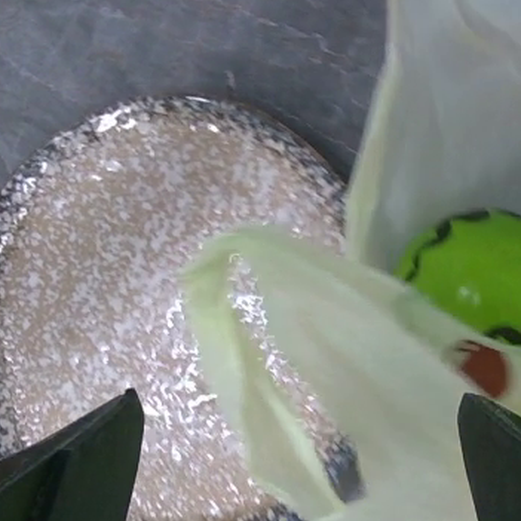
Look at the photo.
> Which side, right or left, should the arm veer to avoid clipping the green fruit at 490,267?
left
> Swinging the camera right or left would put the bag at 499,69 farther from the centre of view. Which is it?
left
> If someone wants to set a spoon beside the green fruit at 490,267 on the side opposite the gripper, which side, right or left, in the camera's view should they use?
right
